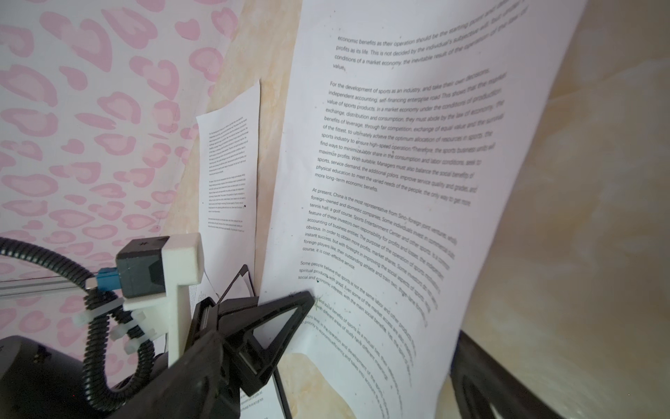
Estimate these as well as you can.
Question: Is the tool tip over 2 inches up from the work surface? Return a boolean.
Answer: true

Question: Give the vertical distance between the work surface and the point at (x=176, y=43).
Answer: 2.5 inches

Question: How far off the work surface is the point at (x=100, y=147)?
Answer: 5.6 inches

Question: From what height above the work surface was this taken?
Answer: 6.1 inches

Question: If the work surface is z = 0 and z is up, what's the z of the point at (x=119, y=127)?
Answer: 4.7 inches

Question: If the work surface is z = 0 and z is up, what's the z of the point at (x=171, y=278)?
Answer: 4.5 inches

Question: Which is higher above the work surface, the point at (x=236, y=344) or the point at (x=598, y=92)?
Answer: the point at (x=236, y=344)

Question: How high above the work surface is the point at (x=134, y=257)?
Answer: 5.2 inches

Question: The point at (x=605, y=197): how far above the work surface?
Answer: 0.0 inches

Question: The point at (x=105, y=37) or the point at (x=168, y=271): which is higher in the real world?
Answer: the point at (x=105, y=37)

